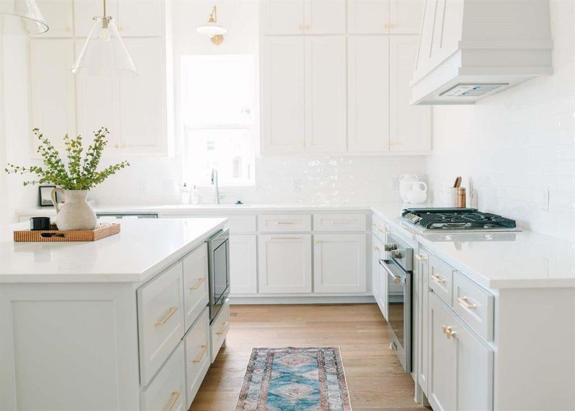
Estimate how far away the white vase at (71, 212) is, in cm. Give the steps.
Edge pixels: (55, 217), (96, 217)
Actual size ≈ 20.5 cm
Size in pixels = 96 - 55 = 41 px
Focal length ≈ 510 px
Depth = focal length × actual size / size in pixels = 510 × 20.5 / 41 = 255.0 cm
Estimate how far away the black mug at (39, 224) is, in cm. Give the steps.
Edge pixels: (30, 223), (50, 223)
Actual size ≈ 10.2 cm
Size in pixels = 50 - 30 = 20 px
Depth = focal length × actual size / size in pixels = 510 × 10.2 / 20 = 260.1 cm
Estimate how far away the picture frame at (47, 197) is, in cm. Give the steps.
Edge pixels: (38, 196), (62, 196)
Actual size ≈ 24.1 cm
Size in pixels = 62 - 38 = 24 px
Depth = focal length × actual size / size in pixels = 510 × 24.1 / 24 = 512.1 cm
